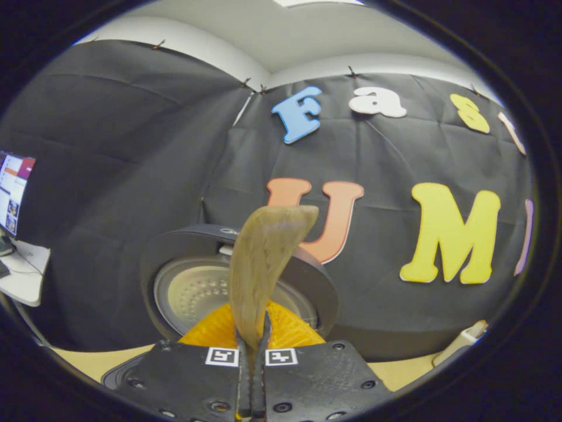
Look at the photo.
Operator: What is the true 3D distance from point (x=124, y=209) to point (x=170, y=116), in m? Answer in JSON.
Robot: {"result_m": 0.567}
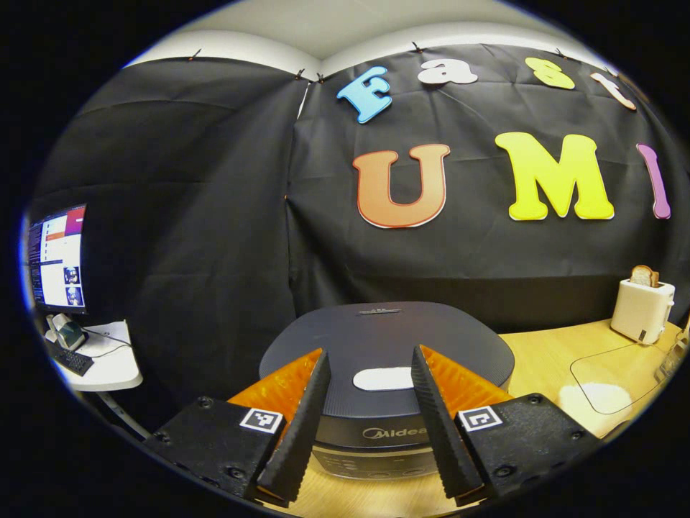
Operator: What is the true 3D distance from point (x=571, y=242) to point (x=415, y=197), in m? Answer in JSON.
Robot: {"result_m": 0.466}
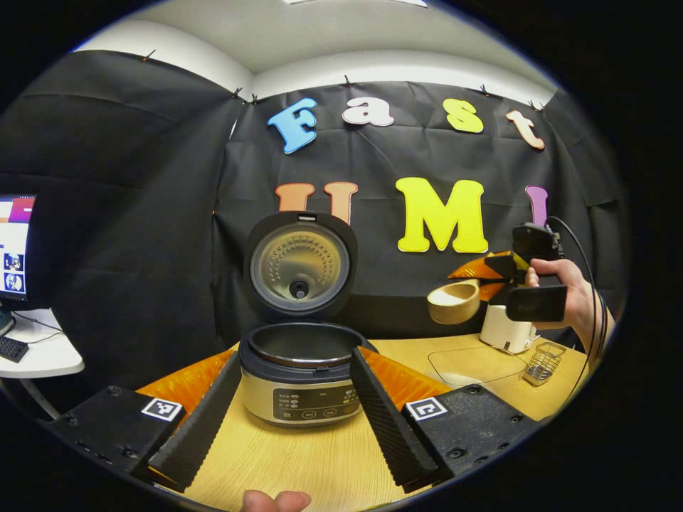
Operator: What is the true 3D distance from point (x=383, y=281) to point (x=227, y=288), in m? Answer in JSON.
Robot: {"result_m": 0.593}
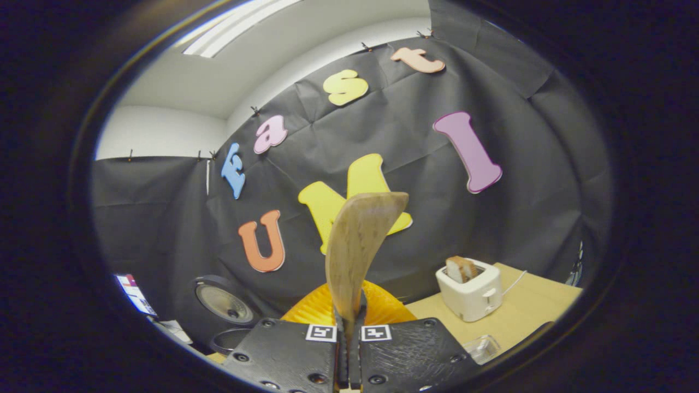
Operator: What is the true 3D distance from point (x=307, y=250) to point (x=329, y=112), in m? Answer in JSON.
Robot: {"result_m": 0.668}
